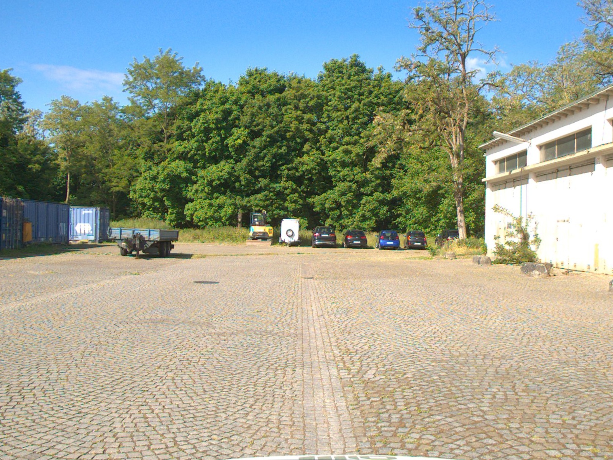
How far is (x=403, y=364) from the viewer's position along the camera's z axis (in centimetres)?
708

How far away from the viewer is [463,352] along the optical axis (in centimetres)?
761

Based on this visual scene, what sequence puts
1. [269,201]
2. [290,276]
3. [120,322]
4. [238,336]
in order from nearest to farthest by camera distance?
[238,336]
[120,322]
[290,276]
[269,201]

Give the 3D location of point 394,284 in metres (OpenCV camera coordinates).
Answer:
(2.54, 1.50, 17.87)

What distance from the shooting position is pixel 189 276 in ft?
65.1

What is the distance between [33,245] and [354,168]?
115 ft

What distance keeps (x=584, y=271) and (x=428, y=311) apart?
40.2ft

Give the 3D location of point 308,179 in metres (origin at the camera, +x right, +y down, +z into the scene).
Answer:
(0.31, -5.75, 73.35)

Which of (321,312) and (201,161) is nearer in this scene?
(321,312)

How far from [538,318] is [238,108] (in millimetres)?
54010

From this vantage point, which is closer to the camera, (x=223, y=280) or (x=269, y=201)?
(x=223, y=280)

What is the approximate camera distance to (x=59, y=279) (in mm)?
18189

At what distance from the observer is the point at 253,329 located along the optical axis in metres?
9.71

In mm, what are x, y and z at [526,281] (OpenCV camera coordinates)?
(6525, 1447, 18263)

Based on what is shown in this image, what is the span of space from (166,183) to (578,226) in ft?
146

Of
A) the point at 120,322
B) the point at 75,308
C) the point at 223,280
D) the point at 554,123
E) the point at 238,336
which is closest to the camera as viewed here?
the point at 238,336

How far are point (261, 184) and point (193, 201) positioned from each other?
13229mm

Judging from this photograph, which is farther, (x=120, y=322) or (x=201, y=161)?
(x=201, y=161)

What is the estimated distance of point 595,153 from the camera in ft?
67.2

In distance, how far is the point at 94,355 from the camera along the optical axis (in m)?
7.25

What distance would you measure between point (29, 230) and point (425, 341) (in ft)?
96.8

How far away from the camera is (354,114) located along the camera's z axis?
61856 millimetres

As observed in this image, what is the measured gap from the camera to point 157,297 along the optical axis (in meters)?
13.9
